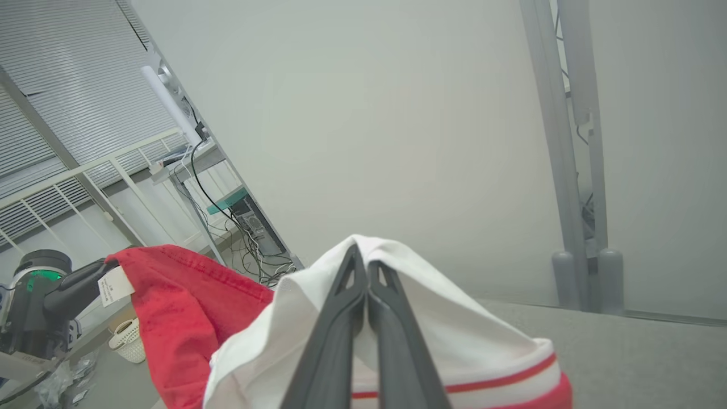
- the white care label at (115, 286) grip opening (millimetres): 26
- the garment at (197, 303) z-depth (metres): 0.254
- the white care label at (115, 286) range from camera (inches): 9.2
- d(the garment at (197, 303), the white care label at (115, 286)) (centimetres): 6.7
